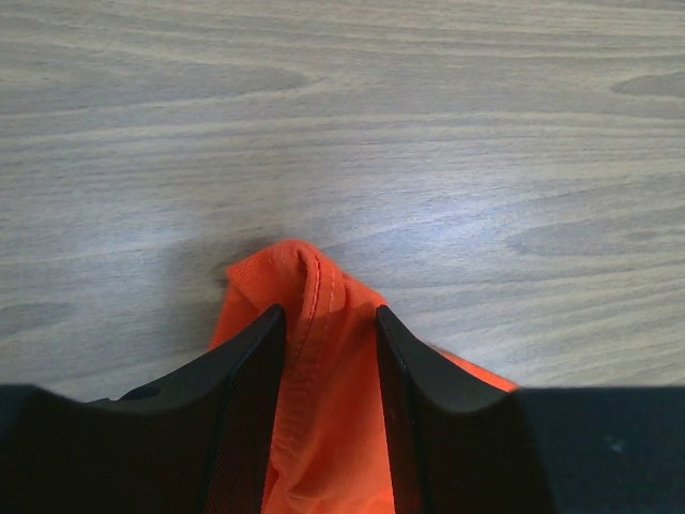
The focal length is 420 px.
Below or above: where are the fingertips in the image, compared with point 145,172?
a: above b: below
b
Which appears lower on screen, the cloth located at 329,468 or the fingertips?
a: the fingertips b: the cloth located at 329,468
b
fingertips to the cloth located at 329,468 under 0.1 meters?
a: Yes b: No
a
